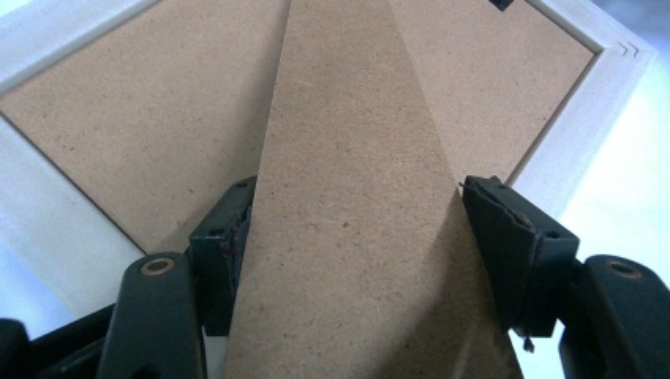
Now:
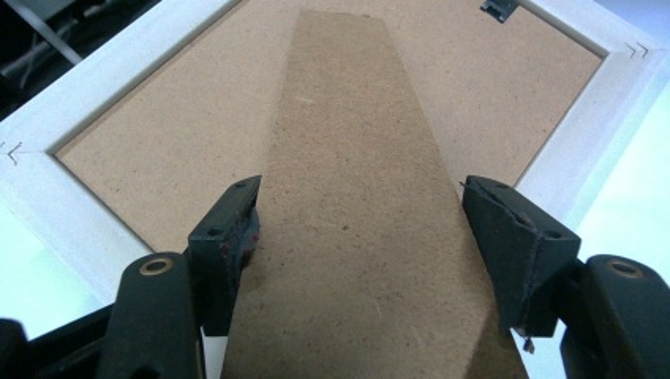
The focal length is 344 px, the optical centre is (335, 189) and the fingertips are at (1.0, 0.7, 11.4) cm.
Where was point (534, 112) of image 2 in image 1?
[535, 100]
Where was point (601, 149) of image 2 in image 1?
[601, 139]
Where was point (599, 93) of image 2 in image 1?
[596, 86]
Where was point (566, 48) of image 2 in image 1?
[563, 41]
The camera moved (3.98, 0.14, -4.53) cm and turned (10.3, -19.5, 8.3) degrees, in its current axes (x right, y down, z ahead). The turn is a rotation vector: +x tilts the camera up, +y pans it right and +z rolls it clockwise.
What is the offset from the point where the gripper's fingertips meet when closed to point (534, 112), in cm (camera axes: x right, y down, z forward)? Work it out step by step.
In image 1: (535, 100)
Lens distortion: small
Corrected for the turn = (535, 100) rotated by (-10.3, 19.5, -8.3) degrees = (707, 102)
Parallax in x = 707 - 534 = 173 px
Pixels from centre = 707 - 335 = 372 px
Depth = (focal length * move right - pixels from centre * move ahead) / parallax = (344 * 3.98 - 372 * (-4.53)) / 173 = (1369.12 - (-1685.16)) / 173 = 3054.28 / 173 = 17.7 cm
Right of the camera: about 10.4 cm
Down from the camera: about -4.0 cm
From the fingertips = (right, down, depth) - fingertips = (10.4, -4.0, 17.7) - (1.0, 0.7, 11.4) = (9.4, -4.7, 6.3) cm
Between the fingers? no
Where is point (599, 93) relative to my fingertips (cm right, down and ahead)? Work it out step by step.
In image 1: (596, 86)
Lens distortion: small
Corrected for the turn = (596, 86) rotated by (-10.3, 19.5, -8.3) degrees = (805, 64)
Parallax in x = 805 - 599 = 206 px
Pixels from centre = 805 - 335 = 470 px
Depth = (focal length * move right - pixels from centre * move ahead) / parallax = (344 * 3.98 - 470 * (-4.53)) / 206 = (1369.12 - (-2129.1)) / 206 = 3498.22 / 206 = 17.0 cm
Right of the camera: about 13.2 cm
Down from the camera: about -4.8 cm
From the fingertips = (right, down, depth) - fingertips = (13.2, -4.8, 17.0) - (1.0, 0.7, 11.4) = (12.2, -5.5, 5.6) cm
Between the fingers? no
